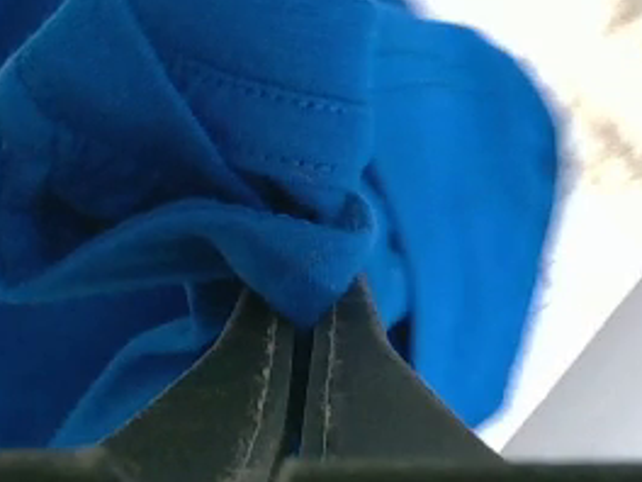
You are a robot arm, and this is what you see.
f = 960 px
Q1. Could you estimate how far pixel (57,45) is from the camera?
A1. 0.124 m or so.

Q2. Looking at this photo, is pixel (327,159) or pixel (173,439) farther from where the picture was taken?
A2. Pixel (327,159), it's more distant.

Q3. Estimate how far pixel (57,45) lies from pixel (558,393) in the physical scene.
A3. About 0.456 m, straight-line.

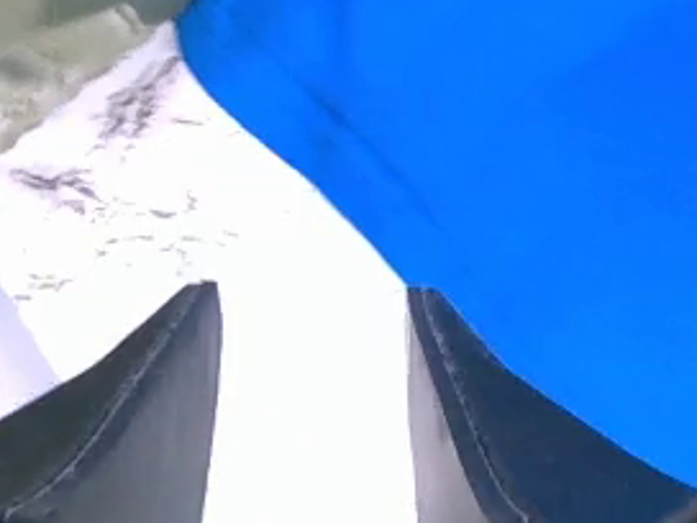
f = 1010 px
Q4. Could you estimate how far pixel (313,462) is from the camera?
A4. 0.332 m or so.

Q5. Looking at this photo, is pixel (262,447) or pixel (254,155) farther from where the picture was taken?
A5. Pixel (262,447), it's more distant.

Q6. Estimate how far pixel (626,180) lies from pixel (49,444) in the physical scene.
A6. About 0.176 m, straight-line.

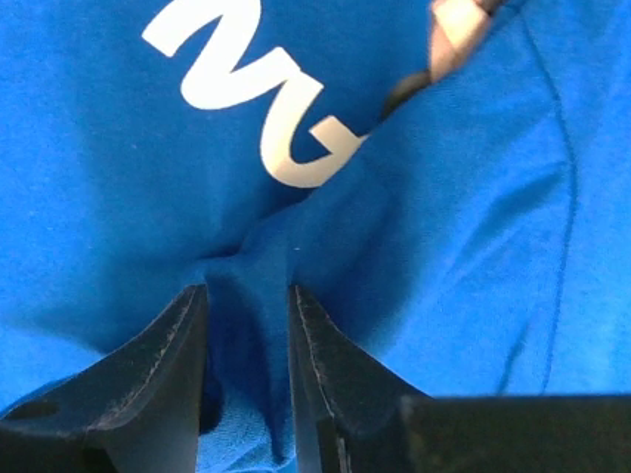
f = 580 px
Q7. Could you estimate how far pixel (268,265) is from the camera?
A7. 0.153 m or so.

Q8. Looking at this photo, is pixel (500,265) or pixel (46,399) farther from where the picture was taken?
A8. Pixel (500,265), it's more distant.

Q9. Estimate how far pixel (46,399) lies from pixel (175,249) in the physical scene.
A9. About 0.086 m, straight-line.

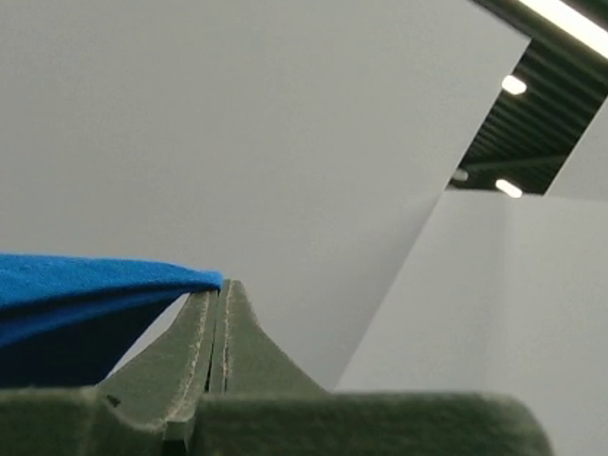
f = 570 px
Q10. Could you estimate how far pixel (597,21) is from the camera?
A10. 1.774 m or so.

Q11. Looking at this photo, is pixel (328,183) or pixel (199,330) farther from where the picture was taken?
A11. Pixel (328,183), it's more distant.

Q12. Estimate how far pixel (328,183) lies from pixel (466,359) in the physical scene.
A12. About 0.311 m, straight-line.

